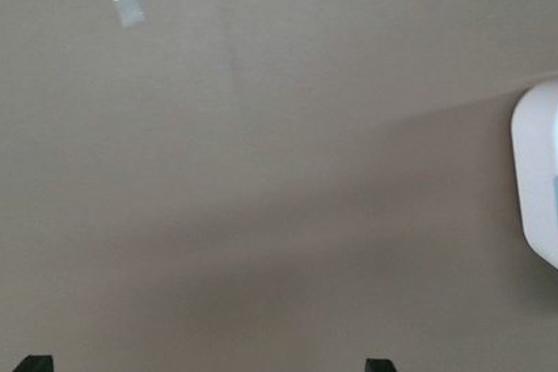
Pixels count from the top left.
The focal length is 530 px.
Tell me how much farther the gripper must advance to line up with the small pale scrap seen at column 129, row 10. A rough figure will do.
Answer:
about 38 cm
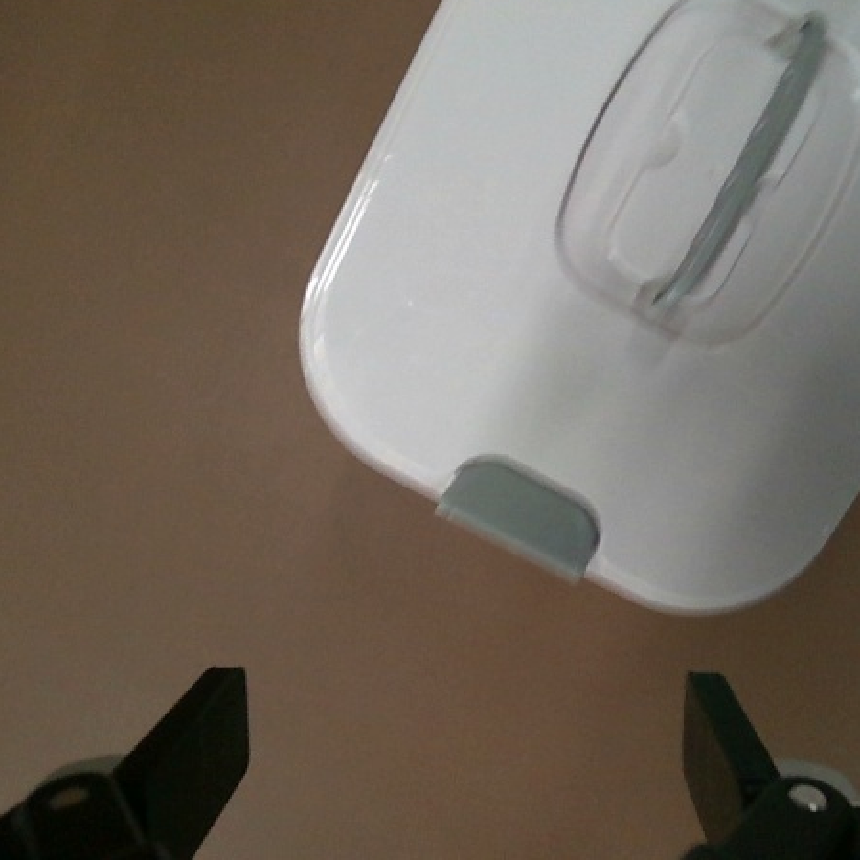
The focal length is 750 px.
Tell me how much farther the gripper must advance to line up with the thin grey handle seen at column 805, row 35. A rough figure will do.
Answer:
about 12 cm
